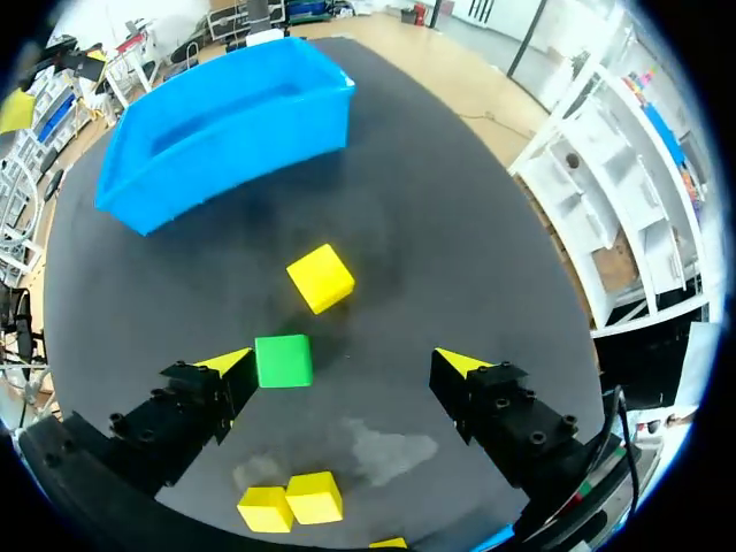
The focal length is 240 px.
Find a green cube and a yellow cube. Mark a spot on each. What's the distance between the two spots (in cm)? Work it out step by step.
Green cube: at (282, 355), depth ≈ 12.5 cm
Yellow cube: at (323, 281), depth ≈ 14.0 cm
Gap in the image plane ≈ 4.7 cm
Depth gap = 14.0 - 12.5 = 1.5 cm
Distance = √(gap in the image plane² + depth gap²) = √(4.7² + 1.5²) = 4.9 cm
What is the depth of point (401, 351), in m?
0.154
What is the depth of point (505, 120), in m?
1.351
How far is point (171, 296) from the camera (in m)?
0.157
